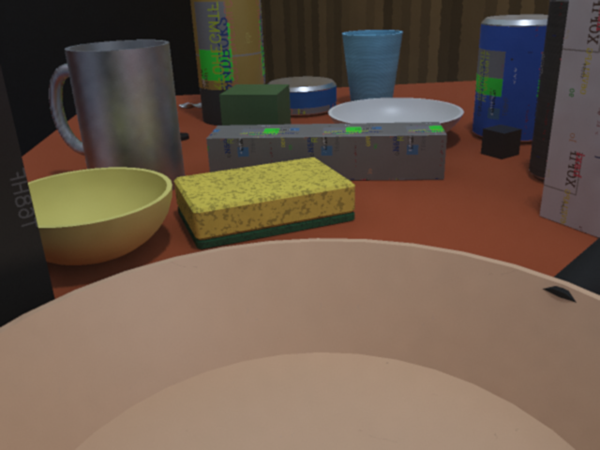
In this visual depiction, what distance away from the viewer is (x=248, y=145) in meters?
0.456

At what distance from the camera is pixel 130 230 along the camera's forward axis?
31.8cm

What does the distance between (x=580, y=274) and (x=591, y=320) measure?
21 millimetres

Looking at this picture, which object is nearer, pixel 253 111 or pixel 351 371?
pixel 351 371

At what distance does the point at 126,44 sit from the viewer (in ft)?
1.523

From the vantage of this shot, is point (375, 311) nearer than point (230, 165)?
Yes

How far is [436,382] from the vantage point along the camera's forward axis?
0.738 ft

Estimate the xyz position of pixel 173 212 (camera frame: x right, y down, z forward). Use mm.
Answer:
(-90, -9, 413)

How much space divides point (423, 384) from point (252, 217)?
0.167m

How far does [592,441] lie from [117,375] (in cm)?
16.7

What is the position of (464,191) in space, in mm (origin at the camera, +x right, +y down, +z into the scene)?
(122, -25, 430)

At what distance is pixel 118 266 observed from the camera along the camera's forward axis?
1.104ft

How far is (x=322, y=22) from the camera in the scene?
3.695m

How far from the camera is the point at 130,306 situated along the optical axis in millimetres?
228

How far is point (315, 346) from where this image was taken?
0.246m

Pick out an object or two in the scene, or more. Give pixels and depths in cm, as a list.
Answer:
- box (337,148): 45.1 cm
- block (501,142): 49.4 cm

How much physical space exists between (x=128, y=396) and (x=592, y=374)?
16.6 centimetres

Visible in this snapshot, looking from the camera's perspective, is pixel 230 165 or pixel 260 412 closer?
pixel 260 412
